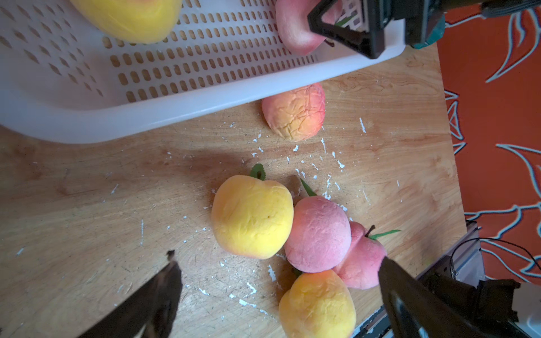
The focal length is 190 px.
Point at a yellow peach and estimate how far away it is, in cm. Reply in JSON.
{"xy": [252, 207], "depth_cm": 15.5}
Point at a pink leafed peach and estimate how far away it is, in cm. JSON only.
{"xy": [294, 110], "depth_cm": 19.6}
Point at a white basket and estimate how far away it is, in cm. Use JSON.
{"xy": [230, 66], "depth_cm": 22.2}
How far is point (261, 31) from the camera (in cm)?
24.6
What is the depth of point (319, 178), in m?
0.282
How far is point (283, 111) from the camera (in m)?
0.199
